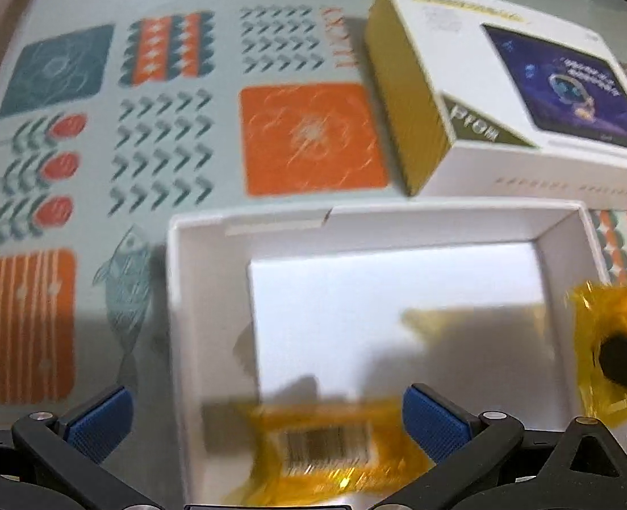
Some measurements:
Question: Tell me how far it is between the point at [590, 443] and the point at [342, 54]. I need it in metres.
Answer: Roughly 0.34 metres.

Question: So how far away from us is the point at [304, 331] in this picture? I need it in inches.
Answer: Roughly 9 inches.

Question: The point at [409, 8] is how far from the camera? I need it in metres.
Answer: Roughly 0.27 metres.

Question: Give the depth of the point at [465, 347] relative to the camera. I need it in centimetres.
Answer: Roughly 25 centimetres.

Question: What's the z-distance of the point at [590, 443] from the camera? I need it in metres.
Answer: Roughly 0.08 metres.

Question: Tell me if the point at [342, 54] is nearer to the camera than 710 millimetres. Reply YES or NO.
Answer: YES.

